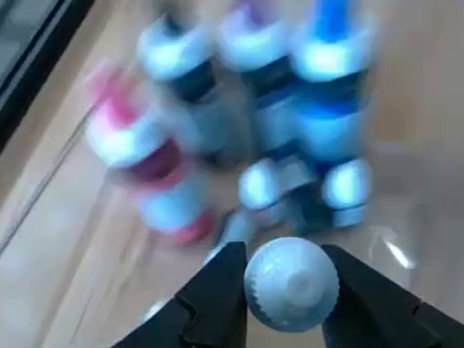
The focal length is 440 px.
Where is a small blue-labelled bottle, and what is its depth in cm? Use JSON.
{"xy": [332, 56], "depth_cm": 19.2}
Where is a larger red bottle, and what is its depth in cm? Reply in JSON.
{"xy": [131, 141], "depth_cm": 18.7}
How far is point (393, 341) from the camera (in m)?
0.066
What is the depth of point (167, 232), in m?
0.248
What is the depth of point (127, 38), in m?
0.363
